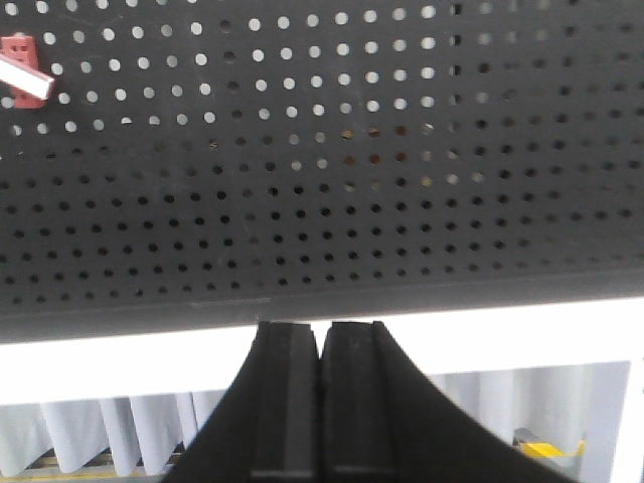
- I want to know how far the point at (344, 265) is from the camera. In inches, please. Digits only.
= 13
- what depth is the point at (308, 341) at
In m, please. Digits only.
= 0.10
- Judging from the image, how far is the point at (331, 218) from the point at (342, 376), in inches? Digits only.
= 9
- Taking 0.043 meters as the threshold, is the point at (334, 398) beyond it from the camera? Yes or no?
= Yes
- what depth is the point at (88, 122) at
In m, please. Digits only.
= 0.29
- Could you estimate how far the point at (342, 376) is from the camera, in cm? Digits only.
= 9
